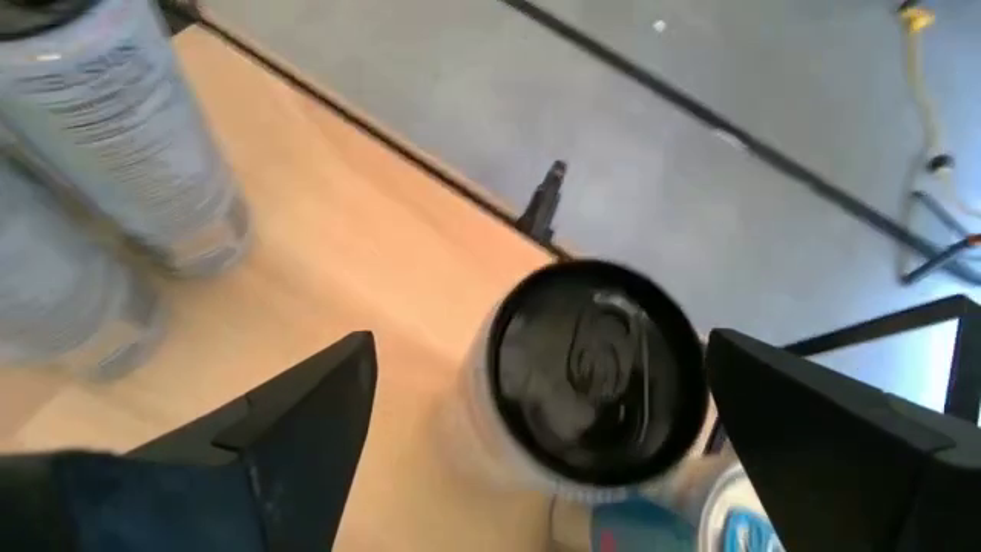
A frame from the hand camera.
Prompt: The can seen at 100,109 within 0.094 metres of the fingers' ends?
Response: No

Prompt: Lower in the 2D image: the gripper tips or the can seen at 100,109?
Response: The gripper tips

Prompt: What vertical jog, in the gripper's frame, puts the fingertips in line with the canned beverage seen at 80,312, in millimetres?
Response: Down 21 millimetres

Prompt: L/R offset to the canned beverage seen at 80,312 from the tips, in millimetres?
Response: Left 159 millimetres

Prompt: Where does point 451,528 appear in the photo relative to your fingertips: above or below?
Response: Below

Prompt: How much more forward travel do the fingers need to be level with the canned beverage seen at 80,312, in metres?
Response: Around 0.067 metres

